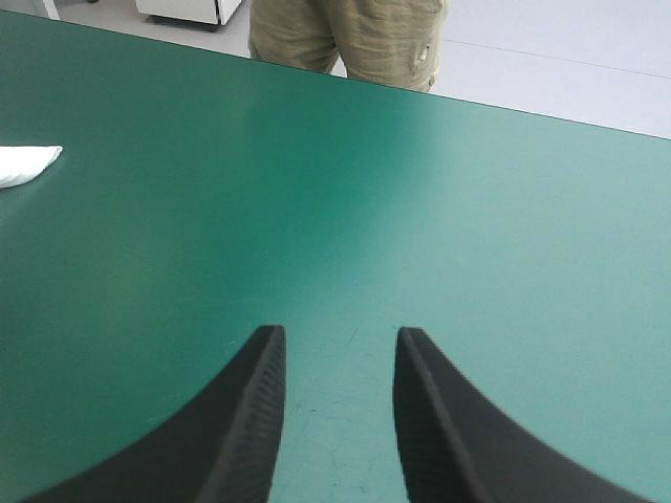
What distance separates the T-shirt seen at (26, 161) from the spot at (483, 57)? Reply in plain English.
Just about 1937 millimeters.

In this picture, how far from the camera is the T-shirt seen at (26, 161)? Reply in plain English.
The camera is 589 millimeters from the T-shirt seen at (26, 161).

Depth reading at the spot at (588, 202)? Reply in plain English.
Estimated at 603 millimeters.

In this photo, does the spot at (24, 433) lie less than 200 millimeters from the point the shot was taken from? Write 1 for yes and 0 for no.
0

